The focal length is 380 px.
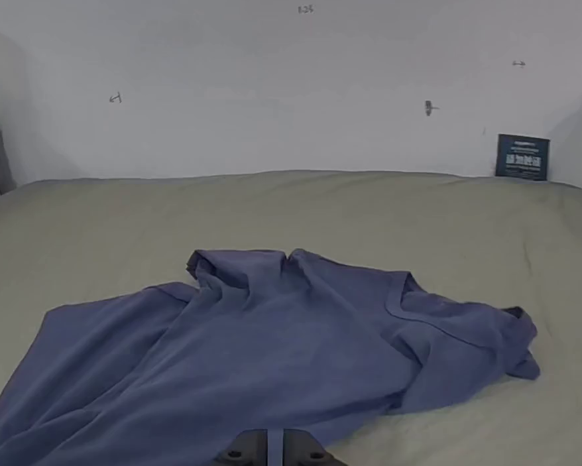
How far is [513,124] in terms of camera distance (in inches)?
38.33

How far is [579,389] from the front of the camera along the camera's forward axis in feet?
0.994

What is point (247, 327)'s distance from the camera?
0.417 meters

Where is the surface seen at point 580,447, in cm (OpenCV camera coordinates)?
(27.4, 19.0, 24.3)

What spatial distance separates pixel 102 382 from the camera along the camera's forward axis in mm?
342

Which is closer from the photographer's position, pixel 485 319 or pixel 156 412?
pixel 156 412

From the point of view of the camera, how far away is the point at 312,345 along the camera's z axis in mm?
384

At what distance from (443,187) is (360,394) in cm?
70.4

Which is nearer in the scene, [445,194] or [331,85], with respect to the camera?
[445,194]

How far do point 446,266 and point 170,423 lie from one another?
44.2 cm

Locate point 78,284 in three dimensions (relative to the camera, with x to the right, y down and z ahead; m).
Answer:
(-0.348, 0.078, 0.550)

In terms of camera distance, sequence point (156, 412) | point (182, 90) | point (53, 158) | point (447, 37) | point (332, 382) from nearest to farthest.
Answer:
point (156, 412)
point (332, 382)
point (447, 37)
point (182, 90)
point (53, 158)

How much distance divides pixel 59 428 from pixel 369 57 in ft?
3.484

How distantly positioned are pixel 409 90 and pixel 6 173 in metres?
1.592

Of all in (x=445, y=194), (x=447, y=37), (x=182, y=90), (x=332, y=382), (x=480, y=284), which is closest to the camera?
(x=332, y=382)

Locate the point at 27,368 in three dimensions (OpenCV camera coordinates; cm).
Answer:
(-31.6, 15.5, 35.8)

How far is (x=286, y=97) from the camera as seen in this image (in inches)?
41.55

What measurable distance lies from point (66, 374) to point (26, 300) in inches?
10.00

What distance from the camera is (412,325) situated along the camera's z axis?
1.250ft

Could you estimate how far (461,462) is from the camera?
10.18 inches

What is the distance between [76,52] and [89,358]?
1157 mm

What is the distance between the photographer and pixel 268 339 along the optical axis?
0.398 metres

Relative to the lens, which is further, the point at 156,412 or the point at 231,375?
the point at 231,375
